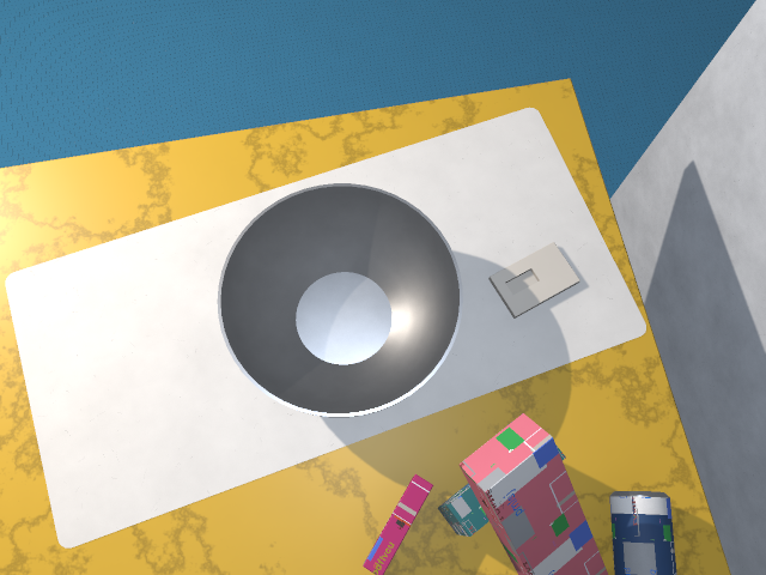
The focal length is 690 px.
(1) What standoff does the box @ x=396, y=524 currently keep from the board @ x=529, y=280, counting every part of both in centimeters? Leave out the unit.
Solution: 19.4
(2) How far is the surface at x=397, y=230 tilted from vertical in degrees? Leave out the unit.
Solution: 35
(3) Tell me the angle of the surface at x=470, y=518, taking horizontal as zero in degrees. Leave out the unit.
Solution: 0
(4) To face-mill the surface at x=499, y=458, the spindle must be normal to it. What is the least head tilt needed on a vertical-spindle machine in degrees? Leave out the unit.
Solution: 41
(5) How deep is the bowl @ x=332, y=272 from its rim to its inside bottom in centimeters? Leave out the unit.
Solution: 8.0
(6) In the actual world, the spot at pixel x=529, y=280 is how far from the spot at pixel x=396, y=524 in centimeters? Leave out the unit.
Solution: 28.8
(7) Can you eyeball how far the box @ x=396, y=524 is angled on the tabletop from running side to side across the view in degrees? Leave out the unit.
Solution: 59
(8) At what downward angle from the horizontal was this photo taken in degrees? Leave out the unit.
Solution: 71
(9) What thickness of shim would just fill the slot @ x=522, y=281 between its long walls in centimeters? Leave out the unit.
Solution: 1.6
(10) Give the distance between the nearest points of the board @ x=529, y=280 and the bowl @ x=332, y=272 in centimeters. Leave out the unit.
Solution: 6.9
